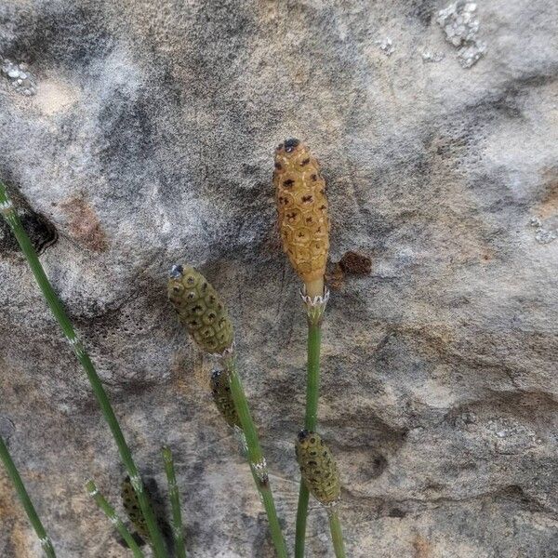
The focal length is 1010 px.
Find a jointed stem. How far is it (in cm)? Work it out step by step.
Pixel: (255, 454)
Edges: (229, 357), (283, 556)
Apparent size = √((283 - 229)² + (556 - 357)²) = 206 px
Physical size ≈ 3.0 cm
Depth = focal length × physical size / apparent size = 1010 × 3.0 / 206 = 14.7 cm
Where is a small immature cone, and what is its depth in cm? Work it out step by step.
Pixel: (301, 212)
Edges: (290, 139), (314, 294)
Apparent size = √((314 - 290)² + (294 - 139)²) = 157 px
Physical size ≈ 2.0 cm
Depth = focal length × physical size / apparent size = 1010 × 2.0 / 157 = 12.9 cm
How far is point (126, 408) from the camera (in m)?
0.169
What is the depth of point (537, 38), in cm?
13.4
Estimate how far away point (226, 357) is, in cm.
13.3
